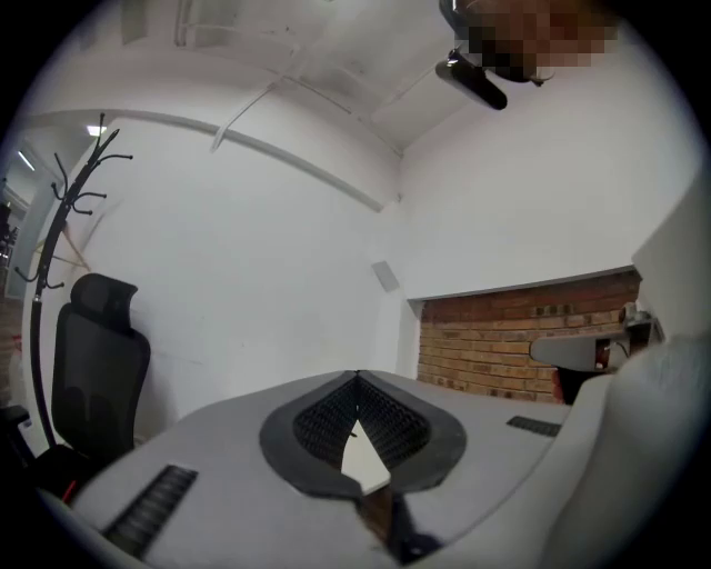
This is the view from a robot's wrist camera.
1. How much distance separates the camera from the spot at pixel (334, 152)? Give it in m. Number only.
1.181
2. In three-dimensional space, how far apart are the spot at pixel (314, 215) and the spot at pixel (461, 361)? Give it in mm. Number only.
1329
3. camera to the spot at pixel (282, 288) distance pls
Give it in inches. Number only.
34.5
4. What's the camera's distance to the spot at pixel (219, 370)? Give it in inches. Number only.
24.3
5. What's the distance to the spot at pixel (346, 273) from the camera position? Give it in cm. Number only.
112.7
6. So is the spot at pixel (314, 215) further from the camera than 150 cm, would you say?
Nope
